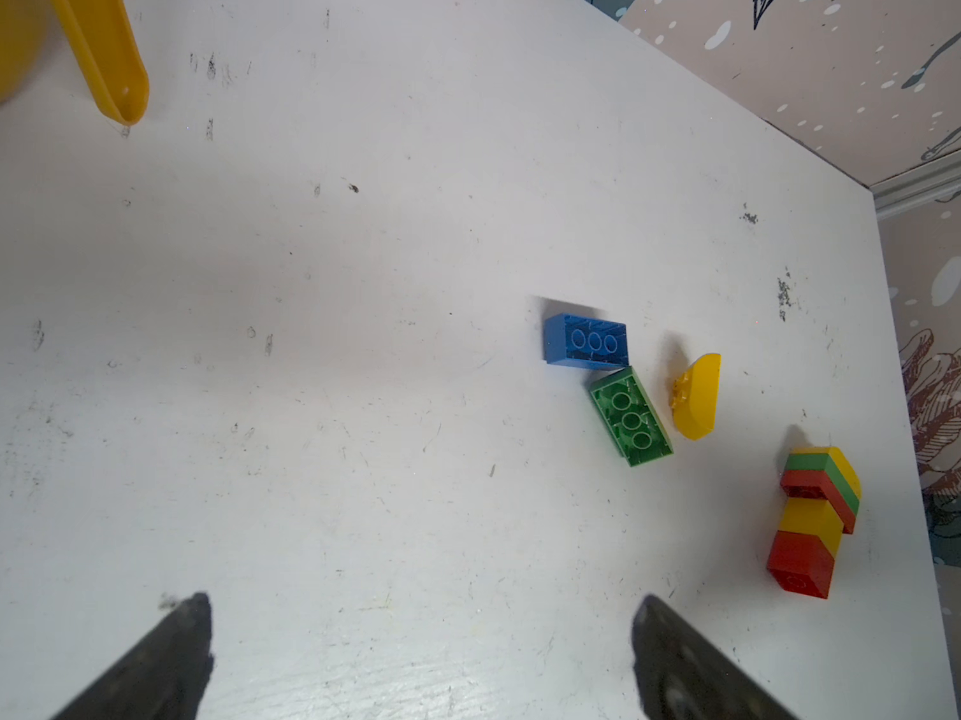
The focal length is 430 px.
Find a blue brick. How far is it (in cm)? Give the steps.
Pixel: (585, 343)
Opposite edges: (583, 367), (590, 318)
Span in the image = √((590 − 583)² + (367 − 318)²) = 49 px
Physical span ≈ 3.6 cm
Distance = focal length × physical span / span in the image = 430 × 3.6 / 49 = 31.6 cm
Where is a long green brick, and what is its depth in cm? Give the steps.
Pixel: (619, 396)
Opposite edges: (609, 375), (651, 460)
Span in the image = √((651 − 609)² + (460 − 375)²) = 95 px
Physical span ≈ 6.9 cm
Distance = focal length × physical span / span in the image = 430 × 6.9 / 95 = 31.2 cm
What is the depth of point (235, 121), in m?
0.246
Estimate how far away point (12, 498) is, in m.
0.180
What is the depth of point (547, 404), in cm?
31.3
